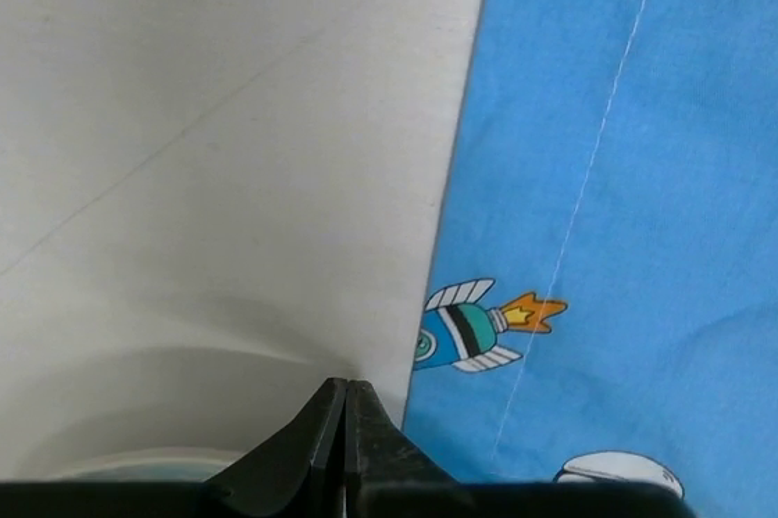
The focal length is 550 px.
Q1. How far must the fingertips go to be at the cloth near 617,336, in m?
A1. 0.071

